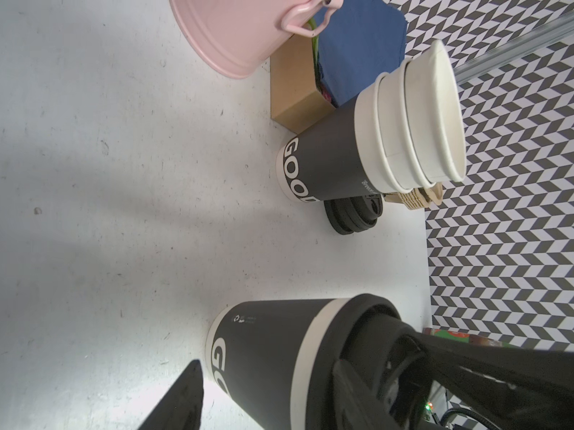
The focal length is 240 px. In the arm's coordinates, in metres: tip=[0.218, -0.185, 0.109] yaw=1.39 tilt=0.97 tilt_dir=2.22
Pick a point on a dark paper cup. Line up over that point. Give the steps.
Dark paper cup: at (265, 354)
Where the gripper would land: (258, 367)
Error right in the image ≈ 0.026 m
Error up in the image ≈ -0.004 m
Image right, in the arm's axes = (cos(yaw), sin(yaw)) = (cos(1.39), sin(1.39)) = (0.180, 0.984)
Image up, in the arm's axes = (-sin(yaw), cos(yaw)) = (-0.984, 0.180)
Move = error right × image right + error up × image up = 0.026 × (0.180, 0.984) + (-0.004) × (-0.984, 0.180) = (0.009, 0.025) m
New position = tip + move = (0.218, -0.185) + (0.009, 0.025) = (0.227, -0.160) m
Length of the move = √(0.009² + 0.025²) = 0.027 m
Lined up before moving (within 0.02 m)? 0.027 ≥ 0.02, so no
